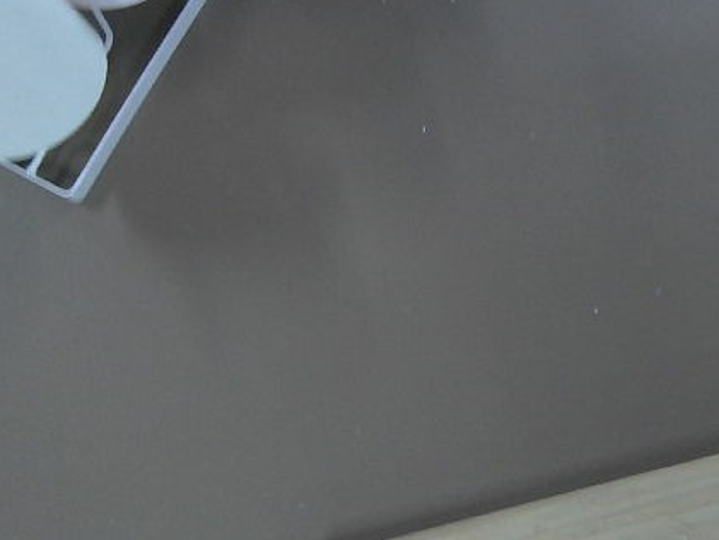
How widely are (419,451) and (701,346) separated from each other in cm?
16.0

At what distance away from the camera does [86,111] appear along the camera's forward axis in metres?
0.348

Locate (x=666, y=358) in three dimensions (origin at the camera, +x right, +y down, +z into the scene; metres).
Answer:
(0.163, 0.047, 0.413)

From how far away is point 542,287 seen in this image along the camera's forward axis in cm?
42.2

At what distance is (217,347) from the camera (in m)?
0.425

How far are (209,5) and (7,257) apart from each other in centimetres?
17.6

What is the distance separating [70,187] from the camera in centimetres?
44.0

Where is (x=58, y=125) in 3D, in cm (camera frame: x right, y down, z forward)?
(-12.6, -6.1, 34.3)

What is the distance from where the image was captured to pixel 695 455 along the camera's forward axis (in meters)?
0.404

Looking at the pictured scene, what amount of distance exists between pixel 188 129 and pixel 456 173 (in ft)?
0.491

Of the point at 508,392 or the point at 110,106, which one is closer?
the point at 508,392

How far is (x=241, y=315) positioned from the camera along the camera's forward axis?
0.427 m

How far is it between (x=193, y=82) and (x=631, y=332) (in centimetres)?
27.6

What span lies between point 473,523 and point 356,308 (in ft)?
0.407

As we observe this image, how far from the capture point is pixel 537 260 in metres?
0.425

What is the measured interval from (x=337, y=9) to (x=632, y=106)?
0.581ft

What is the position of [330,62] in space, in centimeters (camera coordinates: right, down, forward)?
(-1.6, -11.7, 44.8)

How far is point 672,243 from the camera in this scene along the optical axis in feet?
1.389

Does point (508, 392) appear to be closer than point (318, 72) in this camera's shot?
Yes

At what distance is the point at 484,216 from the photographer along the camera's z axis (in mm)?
430
